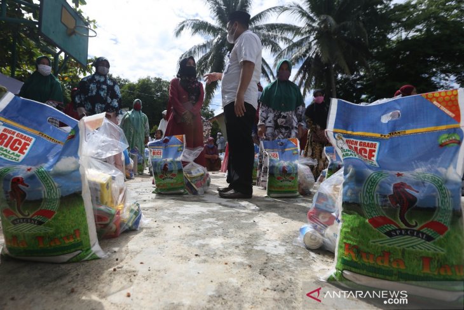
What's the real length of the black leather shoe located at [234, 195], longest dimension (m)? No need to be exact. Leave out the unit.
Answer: 0.3
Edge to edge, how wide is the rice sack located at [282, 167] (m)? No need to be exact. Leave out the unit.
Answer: 0.3
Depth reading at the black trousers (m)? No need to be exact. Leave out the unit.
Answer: 3.0
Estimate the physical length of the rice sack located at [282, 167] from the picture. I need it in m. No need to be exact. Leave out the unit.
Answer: 0.5
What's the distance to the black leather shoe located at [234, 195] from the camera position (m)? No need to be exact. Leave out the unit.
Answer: 3.0
